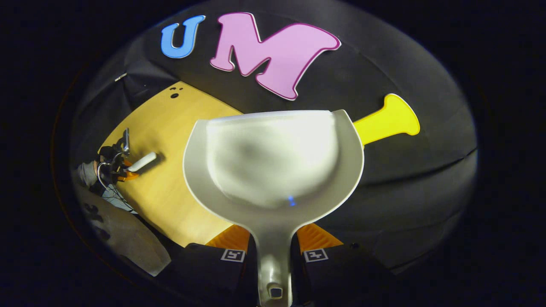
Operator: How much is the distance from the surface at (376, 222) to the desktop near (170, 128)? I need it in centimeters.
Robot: 105.0 centimeters
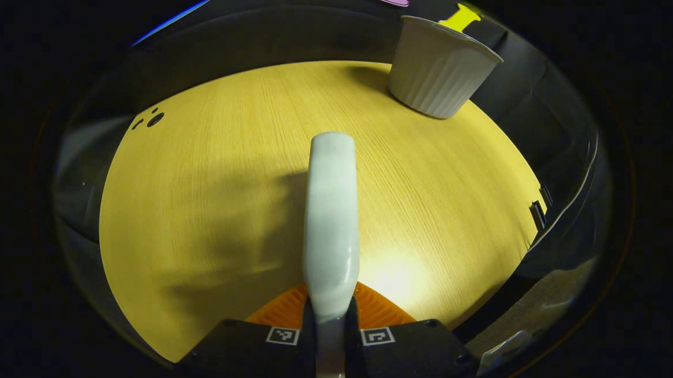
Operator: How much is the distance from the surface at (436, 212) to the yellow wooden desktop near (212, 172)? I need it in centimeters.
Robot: 28.2 centimeters
